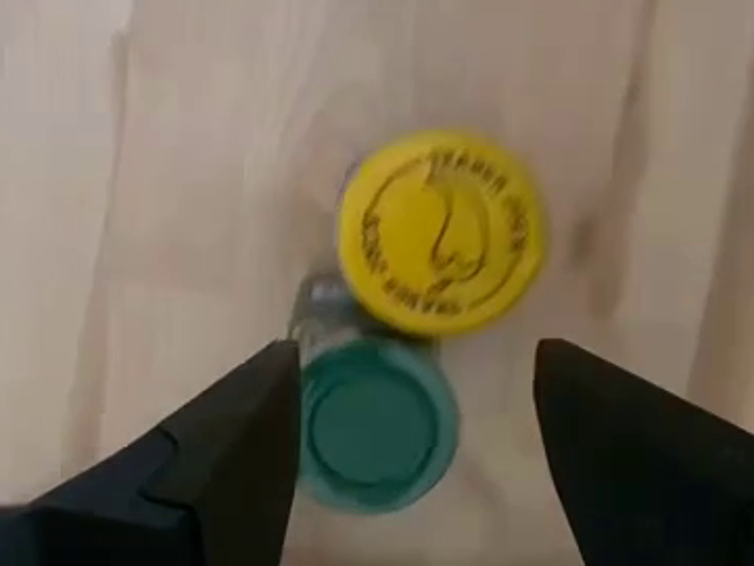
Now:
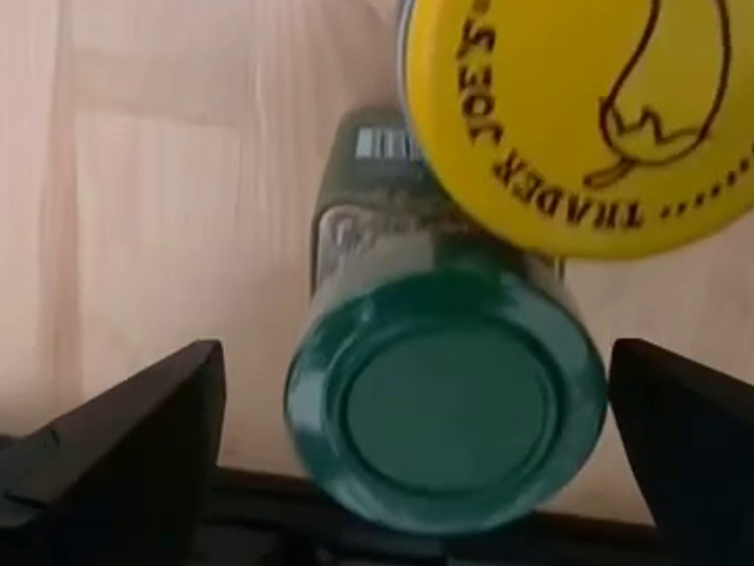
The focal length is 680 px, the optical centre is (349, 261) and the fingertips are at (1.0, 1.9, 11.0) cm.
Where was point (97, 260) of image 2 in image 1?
[114, 395]
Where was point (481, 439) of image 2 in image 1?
[393, 448]
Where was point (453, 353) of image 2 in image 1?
[370, 388]
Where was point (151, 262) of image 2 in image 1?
[158, 395]
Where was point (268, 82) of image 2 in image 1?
[249, 261]
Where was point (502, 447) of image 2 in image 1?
[400, 447]
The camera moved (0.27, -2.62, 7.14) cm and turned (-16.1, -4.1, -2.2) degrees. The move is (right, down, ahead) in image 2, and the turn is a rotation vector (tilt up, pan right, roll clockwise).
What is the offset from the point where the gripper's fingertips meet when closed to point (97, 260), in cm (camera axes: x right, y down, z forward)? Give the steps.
In image 1: (114, 395)
Lens distortion: small
Without the rotation = (114, 395) rotated by (16.1, 4.1, 2.2) degrees = (169, 193)
Disparity in x = 169 - 97 = 72 px
Pixels from centre = 169 - 349 = -180 px
Depth = (focal length × move right - pixels from centre × move ahead) / disparity = (680 × 0.27 - (-180) × 7.14) / 72 = (183.6 - (-1285.2)) / 72 = 1468.8 / 72 = 20.4 cm
Right of the camera = (x - centre x) × depth / focal length = (97 - 349) × 20.4 / 680 = -7.6 cm
Down from the camera = (y - centre y) × depth / focal length = (260 - 261) × 20.4 / 680 = 0.0 cm
Offset = (right, down, depth) - fingertips = (-7.6, 0.0, 20.4) - (1.0, 1.9, 11.0) = (-8.6, -1.9, 9.4) cm
Between the fingers? no
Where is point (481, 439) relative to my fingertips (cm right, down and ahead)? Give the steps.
In image 1: (393, 448)
Lens distortion: small
Without the rotation = (393, 448) rotated by (16.1, 4.1, 2.2) degrees = (437, 255)
Disparity in y = 255 - 439 = -184 px
Pixels from centre = 255 - 261 = -6 px
Depth = (focal length × move down - pixels from centre × move ahead) / disparity = (680 × (-2.62) - (-6) × 7.14) / (-184) = (-1781.6 - (-42.84)) / (-184) = -1738.76 / (-184) = 9.4 cm
Right of the camera = (x - centre x) × depth / focal length = (481 - 349) × 9.4 / 680 = 1.8 cm
Down from the camera = (y - centre y) × depth / focal length = (439 - 261) × 9.4 / 680 = 2.5 cm
Offset = (right, down, depth) - fingertips = (1.8, 2.5, 9.4) - (1.0, 1.9, 11.0) = (0.8, 0.6, -1.6) cm
Between the fingers? yes
